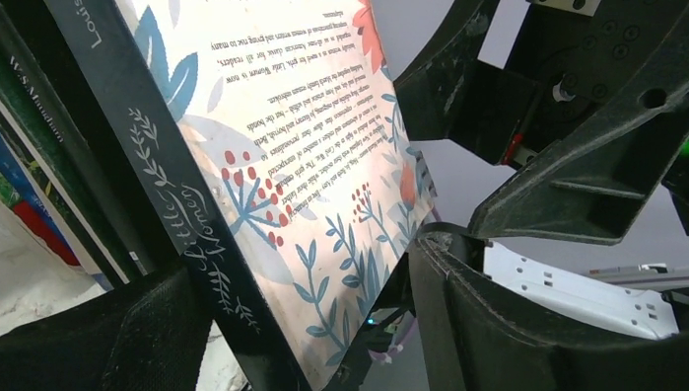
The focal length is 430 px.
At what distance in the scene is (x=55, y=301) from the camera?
0.244 metres

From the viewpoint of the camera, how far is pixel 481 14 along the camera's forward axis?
22.8 centimetres

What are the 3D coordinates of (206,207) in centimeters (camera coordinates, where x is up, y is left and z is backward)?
(-0.3, 3.5, -10.7)

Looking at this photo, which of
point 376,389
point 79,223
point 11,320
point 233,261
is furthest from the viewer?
point 376,389

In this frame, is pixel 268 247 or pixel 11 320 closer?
pixel 268 247

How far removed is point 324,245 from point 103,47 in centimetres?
8.3

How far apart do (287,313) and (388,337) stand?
0.450 m

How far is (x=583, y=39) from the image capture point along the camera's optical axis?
204 millimetres

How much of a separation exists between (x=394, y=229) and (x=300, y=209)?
6.3cm

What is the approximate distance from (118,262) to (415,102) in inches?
6.44

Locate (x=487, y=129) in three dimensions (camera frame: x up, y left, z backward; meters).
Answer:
(0.038, -0.082, -0.246)

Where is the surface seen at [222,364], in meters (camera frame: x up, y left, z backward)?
(-0.133, 0.096, -0.333)

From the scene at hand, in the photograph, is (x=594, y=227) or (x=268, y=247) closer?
(x=268, y=247)

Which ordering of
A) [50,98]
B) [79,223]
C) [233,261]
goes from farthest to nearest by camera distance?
[79,223], [50,98], [233,261]

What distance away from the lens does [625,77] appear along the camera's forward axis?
0.627ft

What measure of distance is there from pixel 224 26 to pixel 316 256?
7.4 cm

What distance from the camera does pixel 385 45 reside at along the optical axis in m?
0.680

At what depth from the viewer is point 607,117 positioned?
0.535ft

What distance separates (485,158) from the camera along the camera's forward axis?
0.814 ft

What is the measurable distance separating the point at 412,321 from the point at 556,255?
1.017 ft

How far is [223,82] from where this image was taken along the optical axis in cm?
11.6

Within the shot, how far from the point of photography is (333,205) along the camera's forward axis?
15.0 centimetres

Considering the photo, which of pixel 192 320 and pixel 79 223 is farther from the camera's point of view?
pixel 79 223
